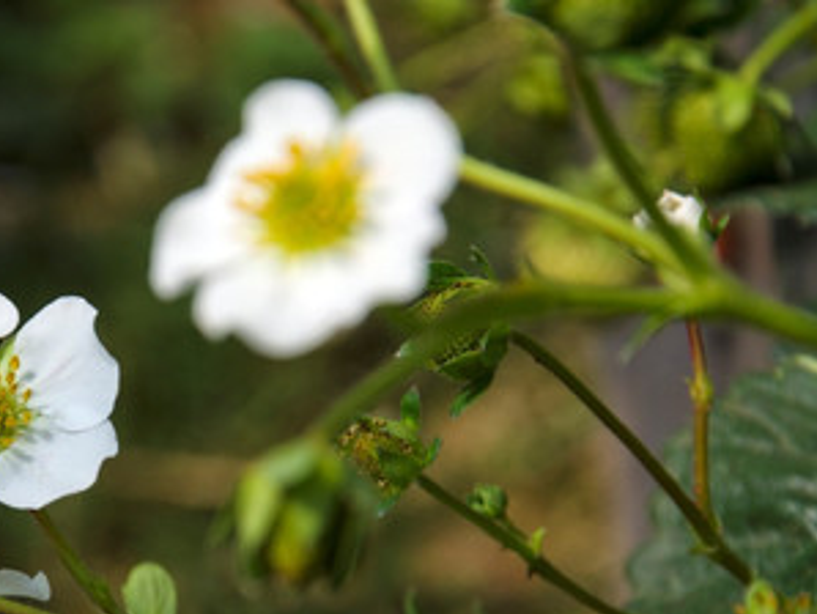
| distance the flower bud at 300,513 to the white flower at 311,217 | 3.1 cm |
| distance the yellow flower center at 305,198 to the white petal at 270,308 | 1.6 cm |
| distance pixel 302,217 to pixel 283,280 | 0.9 cm |
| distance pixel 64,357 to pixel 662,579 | 11.1 cm |
